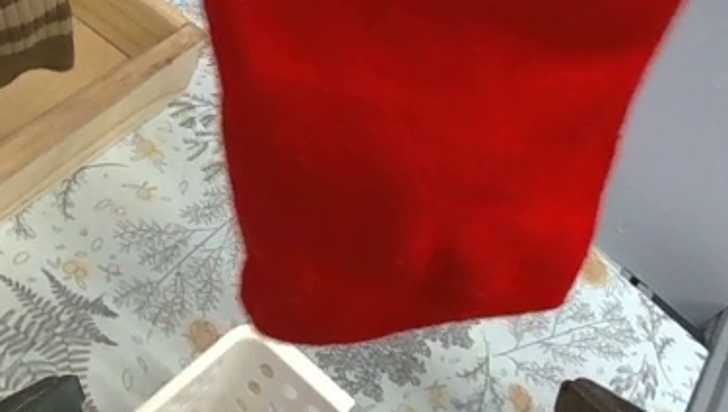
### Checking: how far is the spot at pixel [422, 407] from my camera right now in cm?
51.5

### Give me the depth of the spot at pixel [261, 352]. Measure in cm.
38.8

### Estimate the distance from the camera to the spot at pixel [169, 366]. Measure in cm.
45.1

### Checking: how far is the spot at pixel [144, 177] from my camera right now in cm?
53.6

